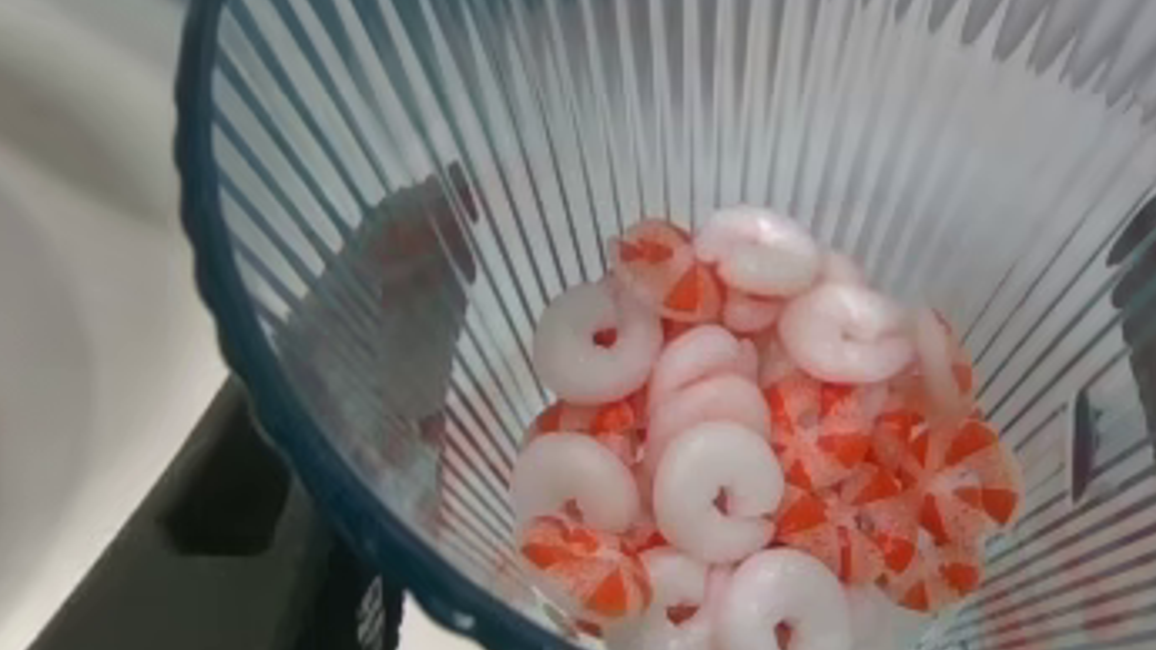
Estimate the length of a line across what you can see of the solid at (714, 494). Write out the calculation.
Physical size: about 1.5 cm
Edges: (659, 522), (776, 463)
Apparent size = sqrt((776 - 659)^2 + (522 - 463)^2) = 131 px
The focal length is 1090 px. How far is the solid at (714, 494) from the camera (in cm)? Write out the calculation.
Depth = focal length * physical size / apparent size = 1090 * 1.5 / 131 = 12.5 cm
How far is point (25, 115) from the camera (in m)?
0.270
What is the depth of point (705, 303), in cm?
13.8
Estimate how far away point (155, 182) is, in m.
0.279
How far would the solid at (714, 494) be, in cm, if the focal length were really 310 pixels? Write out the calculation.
Depth = focal length * physical size / apparent size = 310 * 1.5 / 131 = 3.5 cm
